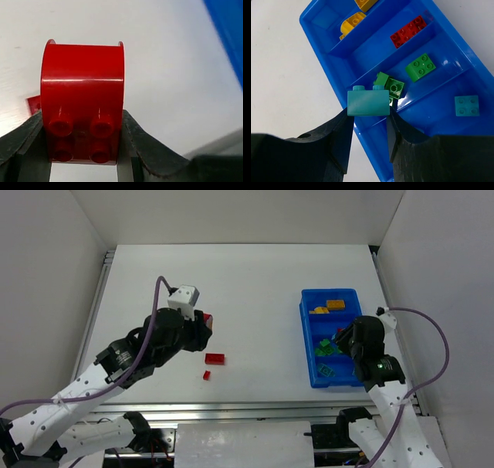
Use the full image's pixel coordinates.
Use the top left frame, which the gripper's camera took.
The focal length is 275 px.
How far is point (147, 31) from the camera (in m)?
0.45
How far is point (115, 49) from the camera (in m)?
0.11
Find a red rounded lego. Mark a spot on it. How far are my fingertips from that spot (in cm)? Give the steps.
Where the fingertips would meet: at (84, 113), depth ≈ 14.9 cm
Red rounded lego: at (82, 95), depth ≈ 10.6 cm
Forward = object depth − fingertip depth = 10.6 − 14.9 = -4.3 cm
Right of the fingertips ≈ 0.1 cm
Down from the fingertips ≈ -1.2 cm
Total distance = √(forward² + right² + down²) = √((-4.3)² + 0.1² + (-1.2)²) = 4.5 cm
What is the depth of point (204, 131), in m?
0.44
